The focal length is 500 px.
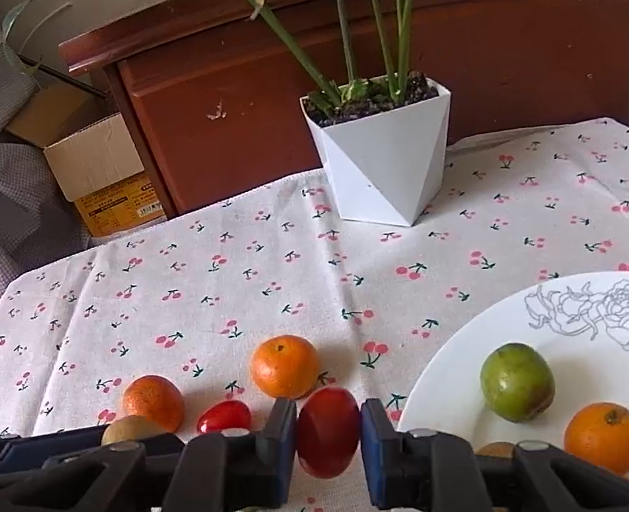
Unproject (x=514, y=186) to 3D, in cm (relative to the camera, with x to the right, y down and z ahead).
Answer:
(14.8, -5.3, 35.7)

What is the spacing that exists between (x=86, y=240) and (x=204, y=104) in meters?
0.30

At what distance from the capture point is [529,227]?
31.1 centimetres

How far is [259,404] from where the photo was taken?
248 mm

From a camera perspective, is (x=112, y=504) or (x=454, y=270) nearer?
(x=112, y=504)

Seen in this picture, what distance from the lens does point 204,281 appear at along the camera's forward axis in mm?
348

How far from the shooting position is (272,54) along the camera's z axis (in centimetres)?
35.9

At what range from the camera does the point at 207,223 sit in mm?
409

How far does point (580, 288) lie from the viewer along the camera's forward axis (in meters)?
0.23

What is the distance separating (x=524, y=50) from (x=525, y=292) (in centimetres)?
24.0

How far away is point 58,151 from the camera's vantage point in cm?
51.0

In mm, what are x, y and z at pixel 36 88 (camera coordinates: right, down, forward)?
(-383, -236, 604)

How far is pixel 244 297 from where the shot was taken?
32.4cm

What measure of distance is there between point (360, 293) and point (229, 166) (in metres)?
0.18

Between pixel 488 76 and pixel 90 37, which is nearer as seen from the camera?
pixel 90 37

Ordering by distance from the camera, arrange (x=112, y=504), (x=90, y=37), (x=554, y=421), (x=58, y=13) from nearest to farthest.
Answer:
(x=112, y=504), (x=554, y=421), (x=90, y=37), (x=58, y=13)

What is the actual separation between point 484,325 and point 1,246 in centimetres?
49.8

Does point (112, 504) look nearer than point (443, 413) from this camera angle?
Yes

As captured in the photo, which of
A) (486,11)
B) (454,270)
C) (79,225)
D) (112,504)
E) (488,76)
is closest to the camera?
(112,504)

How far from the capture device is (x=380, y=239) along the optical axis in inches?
13.52

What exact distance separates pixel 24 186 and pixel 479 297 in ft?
1.57

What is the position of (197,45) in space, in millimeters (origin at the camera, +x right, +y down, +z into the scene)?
(-86, -156, 347)

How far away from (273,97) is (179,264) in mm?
146
